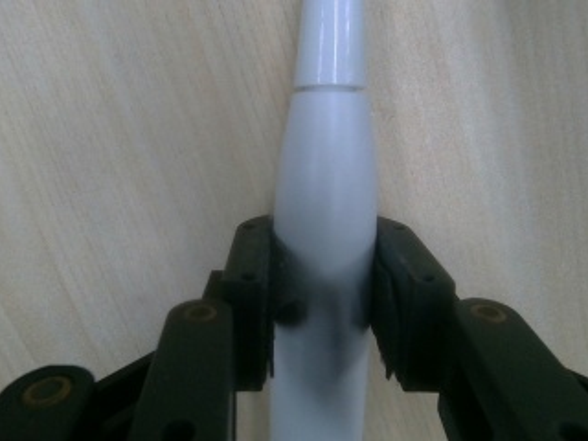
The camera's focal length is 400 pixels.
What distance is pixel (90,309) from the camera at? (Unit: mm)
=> 119 millimetres.
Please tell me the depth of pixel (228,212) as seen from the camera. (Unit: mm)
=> 111 millimetres.
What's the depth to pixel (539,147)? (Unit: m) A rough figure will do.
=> 0.11 metres.
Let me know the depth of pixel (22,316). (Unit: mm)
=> 120 millimetres.
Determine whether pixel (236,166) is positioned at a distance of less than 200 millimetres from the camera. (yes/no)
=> Yes.
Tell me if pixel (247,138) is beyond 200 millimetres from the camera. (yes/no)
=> No.
